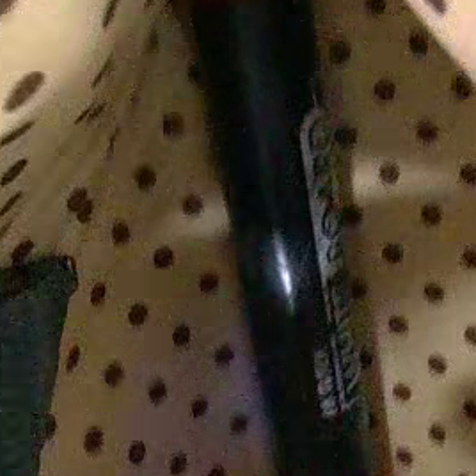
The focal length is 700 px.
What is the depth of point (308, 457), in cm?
12.7
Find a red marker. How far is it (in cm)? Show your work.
Location: (286, 269)
Edges: (243, 302), (347, 286)
Size in pixels = √((347 − 243)² + (302 − 286)²) = 105 px
Real size ≈ 1.8 cm
Distance from the camera = focal length × real size ÷ size in pixels = 700 × 1.8 ÷ 105 = 12.0 cm
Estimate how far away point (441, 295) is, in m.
0.134
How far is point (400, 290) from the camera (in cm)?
13.5
